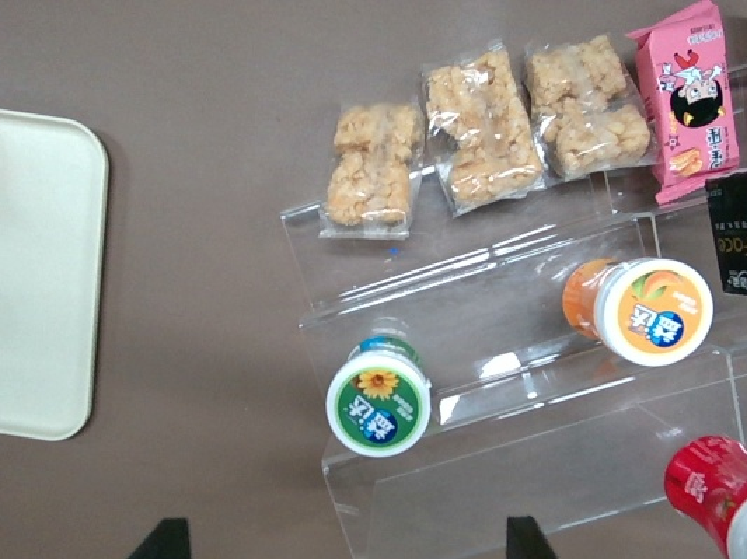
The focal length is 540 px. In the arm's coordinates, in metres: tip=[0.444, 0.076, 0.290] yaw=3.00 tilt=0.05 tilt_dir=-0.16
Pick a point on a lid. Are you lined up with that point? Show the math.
Lid: pixel (379, 392)
Where the gripper would land: (382, 407)
Gap right in the picture ≈ -0.002 m
Gap up in the picture ≈ 0.008 m
Picture right, in the arm's axes = (cos(yaw), sin(yaw)) = (cos(3.00), sin(3.00)) = (-0.990, 0.141)
Picture up, in the arm's axes = (-sin(yaw), cos(yaw)) = (-0.141, -0.990)
Move = gap right · picture right + gap up · picture up = -0.002 · (-0.990, 0.141) + 0.008 · (-0.141, -0.990) = (0.001, -0.008) m
New position = tip + move = (0.444, 0.076) + (0.001, -0.008) = (0.445, 0.068) m
Distance to move = √(0.001² + (-0.008)²) = 0.008 m
Lined up (within 0.02 m)? 0.008 < 0.02, so yes
